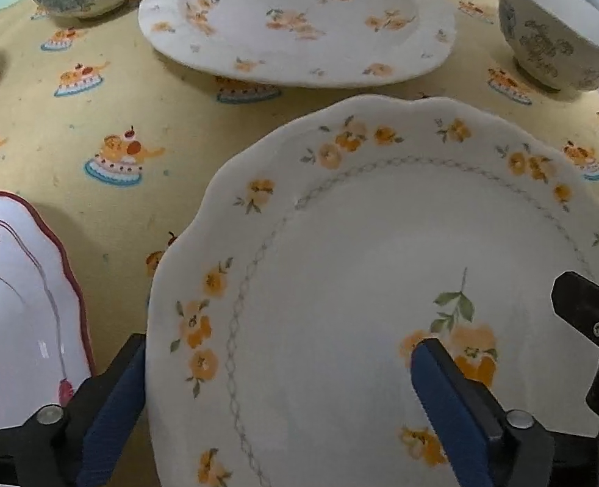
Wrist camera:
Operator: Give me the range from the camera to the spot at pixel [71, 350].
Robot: I'd estimate 0.10 meters.
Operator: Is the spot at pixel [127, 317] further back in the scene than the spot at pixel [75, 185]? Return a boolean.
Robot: false
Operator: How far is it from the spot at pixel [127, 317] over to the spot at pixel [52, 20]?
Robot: approx 0.30 meters
